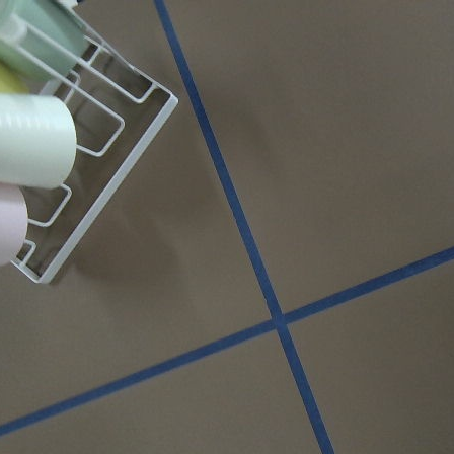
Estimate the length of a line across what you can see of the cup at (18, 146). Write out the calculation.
Real span ~ 6.7 cm
Opposite edges: (18, 94), (18, 184)
Span in the image = 184 - 94 = 90 px
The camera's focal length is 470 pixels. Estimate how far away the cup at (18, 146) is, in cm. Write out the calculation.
Distance from the camera = focal length * real span / span in the image = 470 * 6.7 / 90 = 35.0 cm
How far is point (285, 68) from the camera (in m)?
0.441
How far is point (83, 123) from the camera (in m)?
0.474
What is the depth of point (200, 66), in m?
0.460
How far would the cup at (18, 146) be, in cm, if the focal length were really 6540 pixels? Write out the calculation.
Distance from the camera = focal length * real span / span in the image = 6540 * 6.7 / 90 = 486.9 cm
